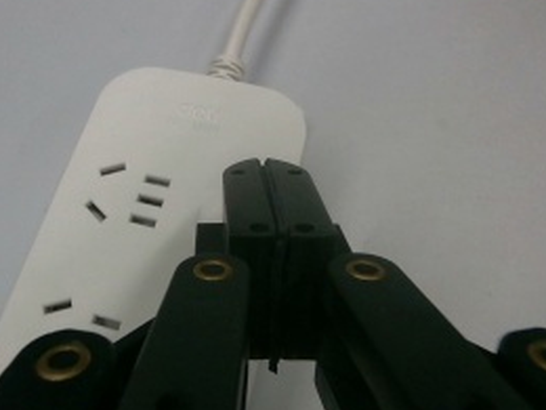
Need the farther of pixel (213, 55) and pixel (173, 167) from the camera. pixel (213, 55)
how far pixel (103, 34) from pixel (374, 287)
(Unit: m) 0.174 meters
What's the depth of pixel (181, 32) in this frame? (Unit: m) 0.195 meters
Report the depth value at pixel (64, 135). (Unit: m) 0.172 meters
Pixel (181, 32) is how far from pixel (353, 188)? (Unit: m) 0.101 meters
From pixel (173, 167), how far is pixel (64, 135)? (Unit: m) 0.068 meters
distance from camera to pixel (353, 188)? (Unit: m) 0.166 meters
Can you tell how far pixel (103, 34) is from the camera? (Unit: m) 0.194 meters
